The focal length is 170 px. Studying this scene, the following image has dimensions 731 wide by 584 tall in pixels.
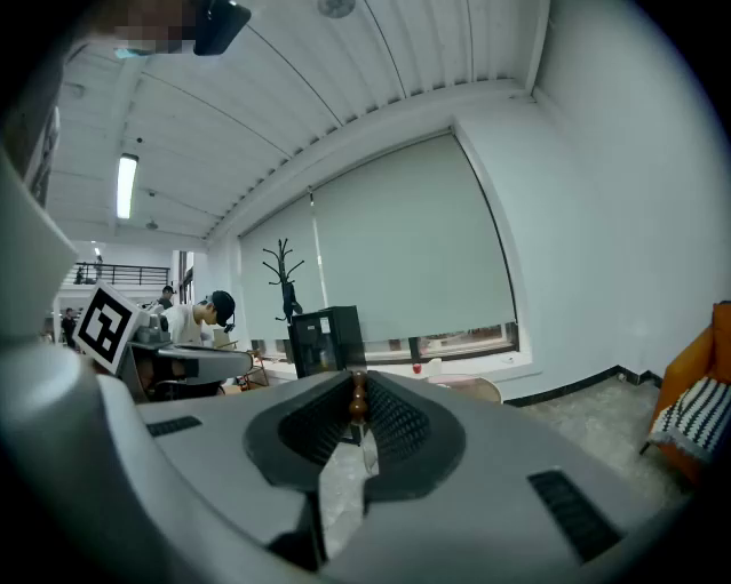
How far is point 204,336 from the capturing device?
2614 mm

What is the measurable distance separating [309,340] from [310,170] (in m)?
1.883

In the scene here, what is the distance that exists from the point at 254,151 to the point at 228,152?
0.338 meters

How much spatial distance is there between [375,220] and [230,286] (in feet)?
8.355

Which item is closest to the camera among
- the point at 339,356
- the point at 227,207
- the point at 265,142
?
the point at 339,356

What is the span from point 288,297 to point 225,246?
2.335m

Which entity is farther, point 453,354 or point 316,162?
point 316,162

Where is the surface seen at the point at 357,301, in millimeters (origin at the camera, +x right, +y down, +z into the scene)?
(-80, 92, 1721)

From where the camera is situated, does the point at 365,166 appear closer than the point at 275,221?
Yes

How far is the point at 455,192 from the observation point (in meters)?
1.321

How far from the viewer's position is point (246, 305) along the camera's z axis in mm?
2559

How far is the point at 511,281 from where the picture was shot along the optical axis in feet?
3.819

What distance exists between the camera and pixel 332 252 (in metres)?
1.837

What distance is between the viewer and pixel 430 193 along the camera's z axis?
1412 mm

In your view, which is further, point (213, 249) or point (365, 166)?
point (213, 249)

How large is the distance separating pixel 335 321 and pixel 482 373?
114.2 cm

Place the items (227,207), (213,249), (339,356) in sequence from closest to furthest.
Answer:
(339,356), (227,207), (213,249)

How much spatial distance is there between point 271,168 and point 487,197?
2506mm

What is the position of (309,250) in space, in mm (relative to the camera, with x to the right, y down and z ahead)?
(-665, -489, 1972)

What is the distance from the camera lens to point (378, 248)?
1628 millimetres

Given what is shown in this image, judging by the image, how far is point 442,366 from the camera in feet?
4.544

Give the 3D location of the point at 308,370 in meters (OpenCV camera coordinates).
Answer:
(-0.440, 0.611, 1.239)

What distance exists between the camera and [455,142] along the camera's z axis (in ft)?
4.184
